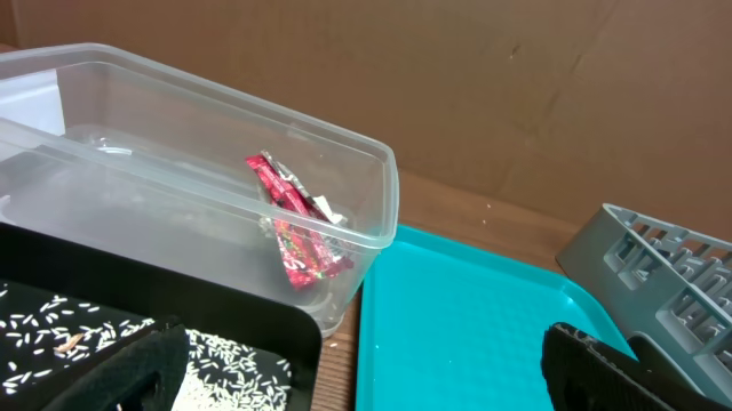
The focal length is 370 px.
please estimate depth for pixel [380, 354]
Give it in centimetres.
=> around 29.7cm
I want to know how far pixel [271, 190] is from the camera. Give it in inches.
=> around 13.2in
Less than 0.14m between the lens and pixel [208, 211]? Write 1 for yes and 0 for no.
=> 0
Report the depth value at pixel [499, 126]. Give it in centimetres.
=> around 59.8cm
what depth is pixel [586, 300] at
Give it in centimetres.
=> around 45.4cm
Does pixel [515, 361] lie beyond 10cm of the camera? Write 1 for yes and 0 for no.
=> 1
